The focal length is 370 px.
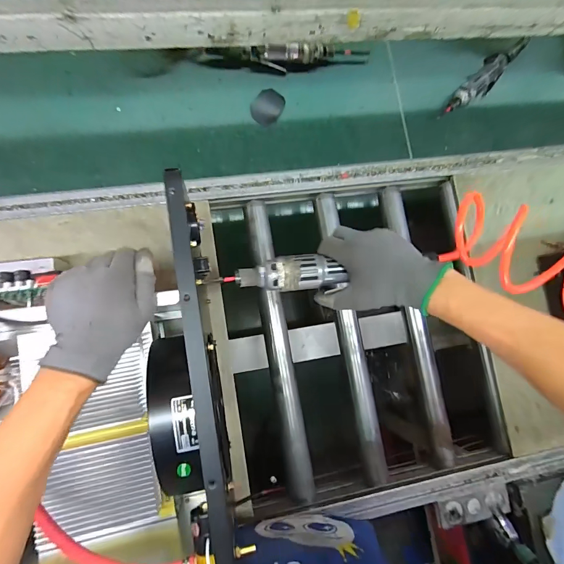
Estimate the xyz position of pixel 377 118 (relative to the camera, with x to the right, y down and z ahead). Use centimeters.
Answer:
(20.5, -35.3, 78.5)

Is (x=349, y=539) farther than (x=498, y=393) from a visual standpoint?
No

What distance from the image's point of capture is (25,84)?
689mm

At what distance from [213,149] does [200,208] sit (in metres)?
0.123

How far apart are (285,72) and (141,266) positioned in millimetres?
609

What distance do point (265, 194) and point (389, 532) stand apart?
1.300 m

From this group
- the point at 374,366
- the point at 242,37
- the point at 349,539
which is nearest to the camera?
the point at 242,37

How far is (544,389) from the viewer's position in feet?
1.110

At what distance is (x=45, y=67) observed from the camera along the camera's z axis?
0.697 meters

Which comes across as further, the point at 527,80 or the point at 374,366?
the point at 374,366

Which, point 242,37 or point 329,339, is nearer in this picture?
point 242,37

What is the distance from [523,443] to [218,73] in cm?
101.8

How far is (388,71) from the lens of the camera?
31.81 inches

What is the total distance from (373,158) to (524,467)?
72.0 cm

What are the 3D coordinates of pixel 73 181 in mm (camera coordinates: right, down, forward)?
(-399, -192, 700)

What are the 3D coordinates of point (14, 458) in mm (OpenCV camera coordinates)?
(-217, 143, 296)

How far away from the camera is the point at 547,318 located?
1.159 ft

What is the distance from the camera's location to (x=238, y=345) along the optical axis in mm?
917

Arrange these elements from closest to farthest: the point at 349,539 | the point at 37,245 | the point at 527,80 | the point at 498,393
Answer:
the point at 349,539, the point at 37,245, the point at 498,393, the point at 527,80

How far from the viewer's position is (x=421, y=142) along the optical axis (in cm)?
80.0

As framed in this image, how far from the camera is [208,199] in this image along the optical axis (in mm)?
722

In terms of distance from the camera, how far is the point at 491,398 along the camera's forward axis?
0.802 meters

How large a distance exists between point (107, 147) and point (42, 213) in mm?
172
